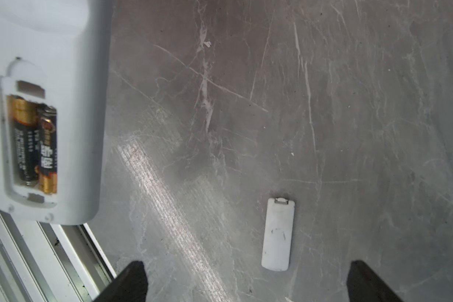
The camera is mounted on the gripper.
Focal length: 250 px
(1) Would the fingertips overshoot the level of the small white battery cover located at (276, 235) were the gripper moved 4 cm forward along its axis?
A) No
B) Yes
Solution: A)
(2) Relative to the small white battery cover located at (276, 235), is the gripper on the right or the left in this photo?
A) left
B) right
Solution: A)
